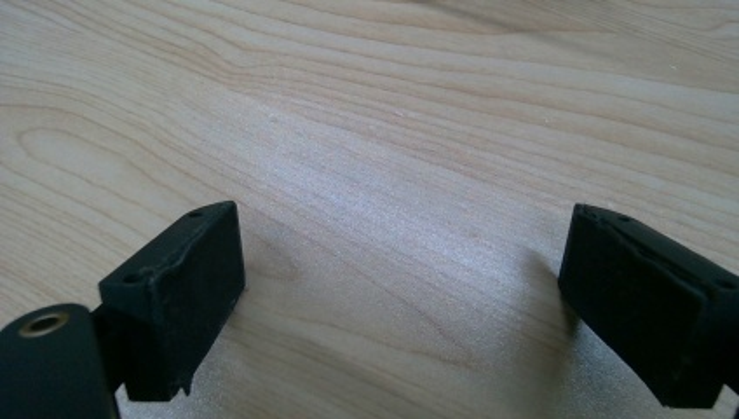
Pixel (110, 222) sits 10.8 cm from the camera.
The estimated depth of pixel (260, 189) from the camera is 11.3 cm.
The distance between the lens and pixel (701, 126) is 12.3 cm.
The camera's distance to pixel (187, 67) comes out to 13.6 cm.
The distance from the camera to pixel (539, 337) is 9.4 cm.
Of pixel (593, 110) and pixel (345, 377), the one farther from the camera is pixel (593, 110).
Pixel (110, 222) lies at a distance from pixel (701, 126) of about 18.6 cm.
